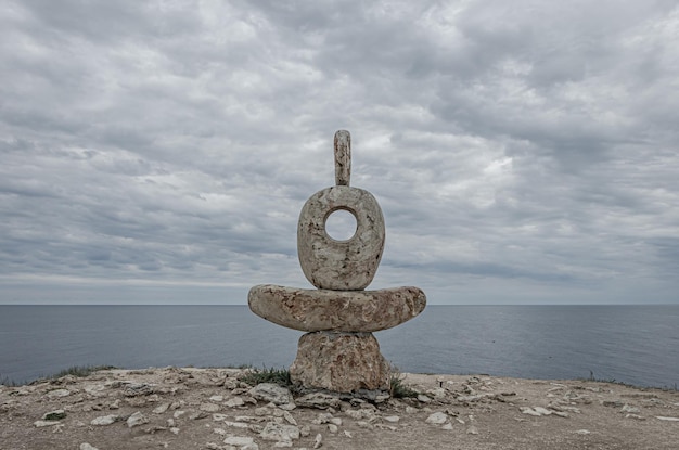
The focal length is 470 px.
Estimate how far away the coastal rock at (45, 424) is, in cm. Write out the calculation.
Endpoints: (33, 424), (60, 424)
Real span ~ 37.5 cm
Span in pixels = 60 - 33 = 27 px
Depth = focal length * real span / span in pixels = 470 * 37.5 / 27 = 652.8 cm
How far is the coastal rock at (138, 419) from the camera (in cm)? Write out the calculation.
Endpoints: (126, 422), (145, 416)
Real span ~ 28.9 cm
Span in pixels = sqrt((145 - 126)**2 + (422 - 416)**2) = 20 px
Depth = focal length * real span / span in pixels = 470 * 28.9 / 20 = 679.1 cm
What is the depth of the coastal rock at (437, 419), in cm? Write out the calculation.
Endpoints: (426, 419), (447, 420)
Real span ~ 33.9 cm
Span in pixels = sqrt((447 - 426)**2 + (420 - 419)**2) = 21 px
Depth = focal length * real span / span in pixels = 470 * 33.9 / 21 = 758.7 cm
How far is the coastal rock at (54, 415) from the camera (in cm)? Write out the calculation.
Endpoints: (42, 417), (66, 414)
Real span ~ 35.7 cm
Span in pixels = sqrt((66 - 42)**2 + (417 - 414)**2) = 24 px
Depth = focal length * real span / span in pixels = 470 * 35.7 / 24 = 699.1 cm
